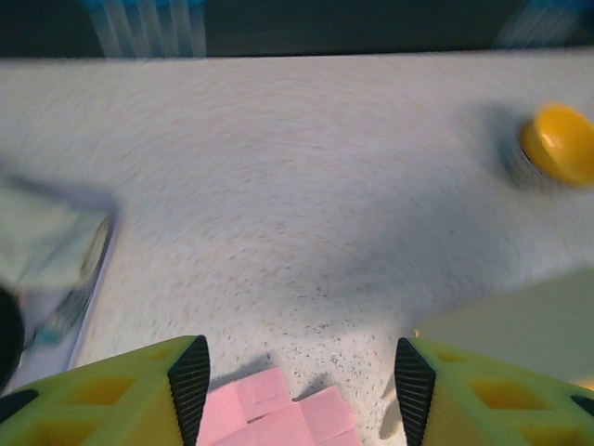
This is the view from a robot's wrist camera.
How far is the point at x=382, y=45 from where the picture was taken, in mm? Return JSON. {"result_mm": 555}
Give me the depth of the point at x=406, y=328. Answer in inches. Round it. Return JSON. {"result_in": 15}
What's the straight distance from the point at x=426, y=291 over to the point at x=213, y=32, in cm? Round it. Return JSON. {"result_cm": 42}
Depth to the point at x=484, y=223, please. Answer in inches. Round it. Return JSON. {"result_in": 18}
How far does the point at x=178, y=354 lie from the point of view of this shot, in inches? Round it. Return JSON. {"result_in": 3}
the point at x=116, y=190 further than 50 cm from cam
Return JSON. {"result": false}
